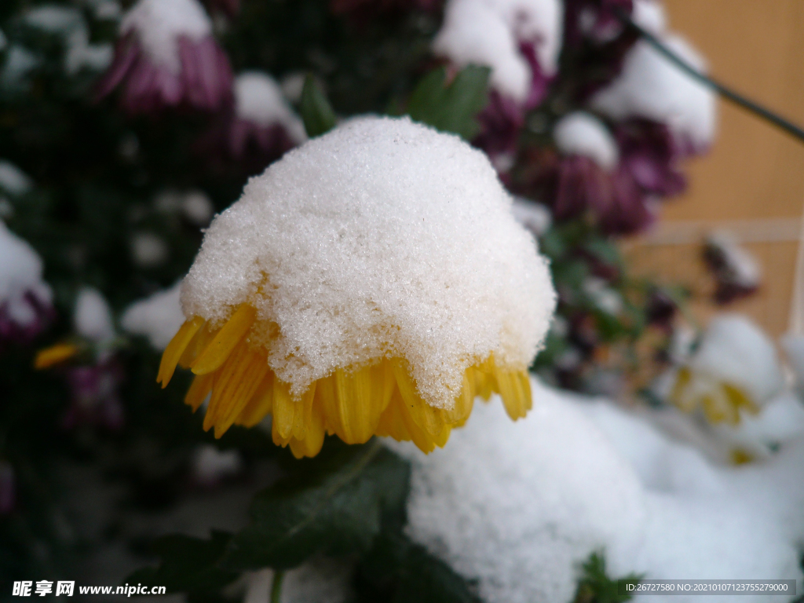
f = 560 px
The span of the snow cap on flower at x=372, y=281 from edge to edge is 0.053 metres.
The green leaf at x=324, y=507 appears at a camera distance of 0.097 metres.
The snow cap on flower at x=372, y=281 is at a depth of 0.079 metres.
